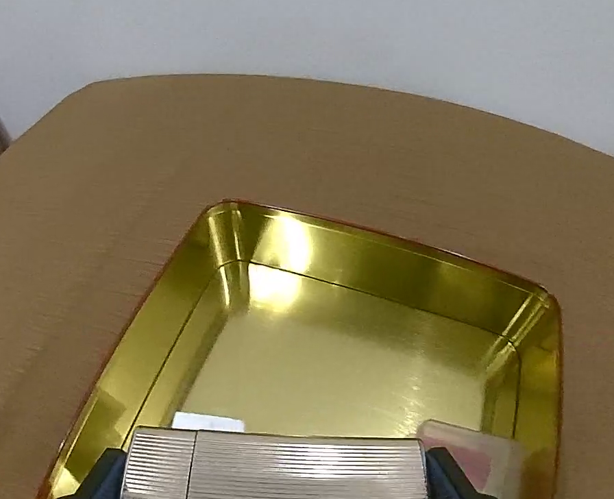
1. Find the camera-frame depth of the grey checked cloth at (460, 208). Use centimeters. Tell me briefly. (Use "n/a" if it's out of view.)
n/a
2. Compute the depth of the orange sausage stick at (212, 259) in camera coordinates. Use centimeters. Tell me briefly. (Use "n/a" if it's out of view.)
n/a
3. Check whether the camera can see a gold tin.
Yes
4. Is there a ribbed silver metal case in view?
Yes
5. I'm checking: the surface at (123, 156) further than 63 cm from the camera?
No
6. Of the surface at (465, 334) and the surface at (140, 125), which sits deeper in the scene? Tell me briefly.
I think the surface at (140, 125).
